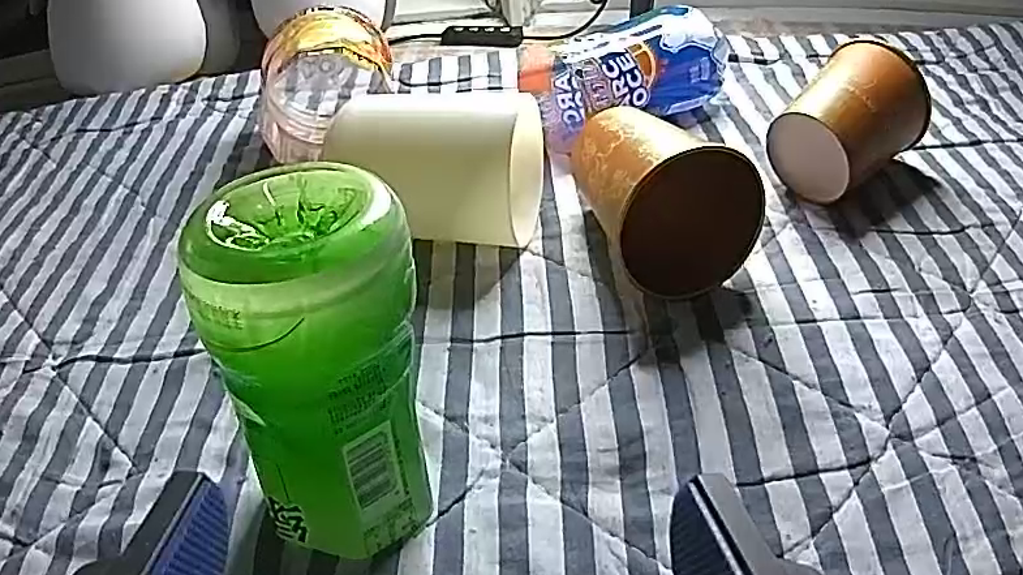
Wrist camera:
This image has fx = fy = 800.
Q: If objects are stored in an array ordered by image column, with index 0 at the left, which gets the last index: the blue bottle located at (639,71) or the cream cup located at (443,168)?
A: the blue bottle
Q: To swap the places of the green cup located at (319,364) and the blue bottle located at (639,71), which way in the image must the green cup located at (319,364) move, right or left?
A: right
